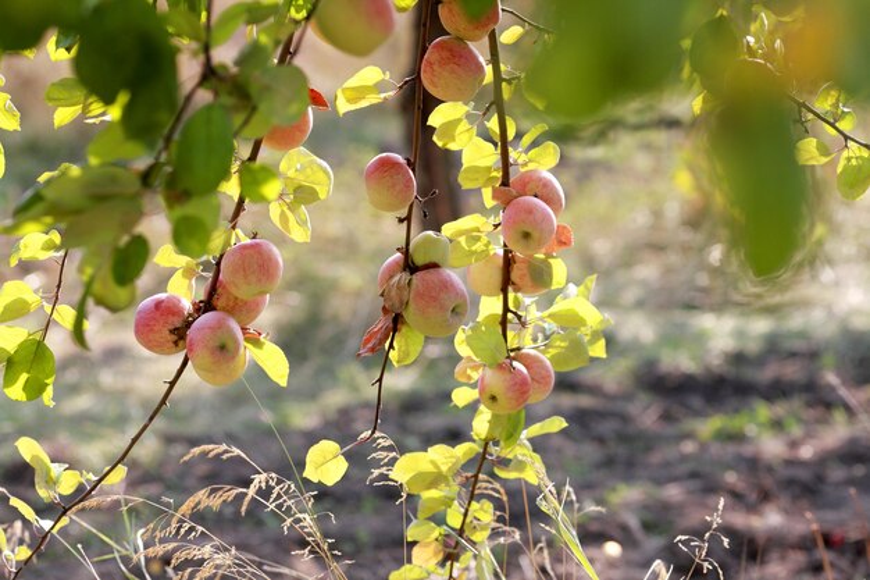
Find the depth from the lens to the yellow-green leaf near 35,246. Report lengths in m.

1.58

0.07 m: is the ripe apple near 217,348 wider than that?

no

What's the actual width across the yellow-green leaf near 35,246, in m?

0.03

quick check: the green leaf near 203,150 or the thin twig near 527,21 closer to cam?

green leaf

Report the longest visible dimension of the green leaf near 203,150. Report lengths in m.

0.06

